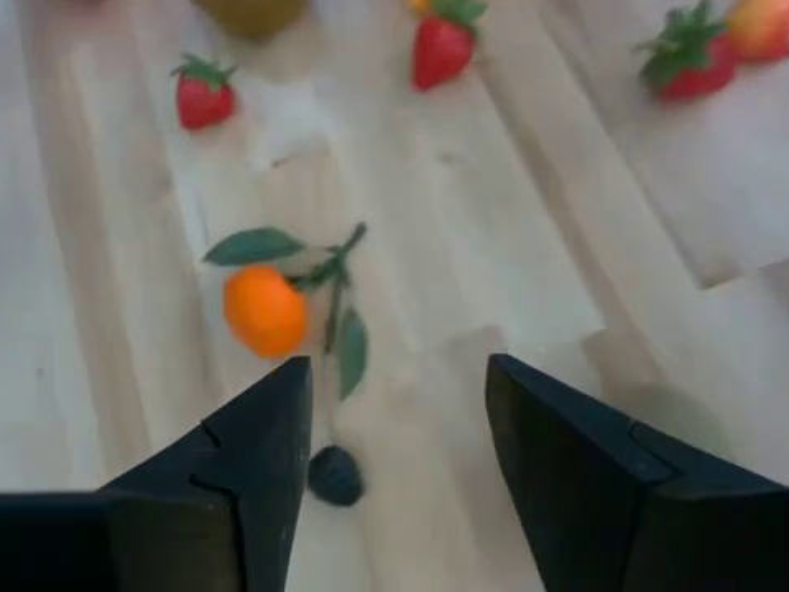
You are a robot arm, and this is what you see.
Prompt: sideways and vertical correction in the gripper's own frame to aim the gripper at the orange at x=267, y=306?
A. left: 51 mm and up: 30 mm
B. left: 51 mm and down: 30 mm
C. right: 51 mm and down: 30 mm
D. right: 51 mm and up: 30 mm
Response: B. left: 51 mm and down: 30 mm

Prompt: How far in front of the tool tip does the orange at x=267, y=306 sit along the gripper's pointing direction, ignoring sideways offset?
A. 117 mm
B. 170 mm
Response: A. 117 mm

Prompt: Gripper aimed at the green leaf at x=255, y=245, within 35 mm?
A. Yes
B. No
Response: B. No

